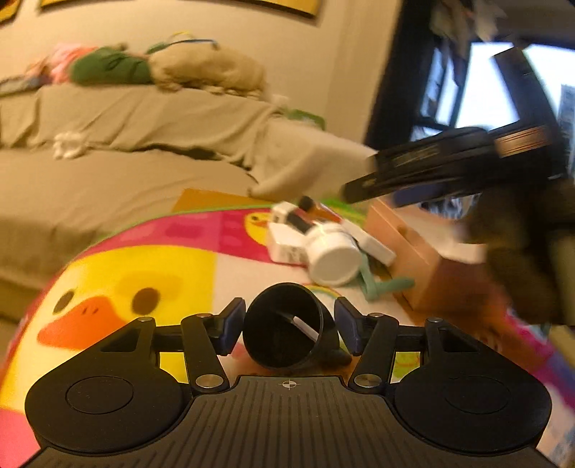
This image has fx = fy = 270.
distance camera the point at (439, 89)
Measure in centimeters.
It's roughly 222.1 cm from the lens.
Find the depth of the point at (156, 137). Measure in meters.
It's roughly 0.901 m from the lens.
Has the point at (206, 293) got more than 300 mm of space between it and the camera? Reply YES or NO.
NO.
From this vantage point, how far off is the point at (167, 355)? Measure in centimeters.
I'd estimate 15.4 cm.
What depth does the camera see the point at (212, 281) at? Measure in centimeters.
Its depth is about 23.7 cm.
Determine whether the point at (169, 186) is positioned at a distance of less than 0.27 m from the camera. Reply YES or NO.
NO.
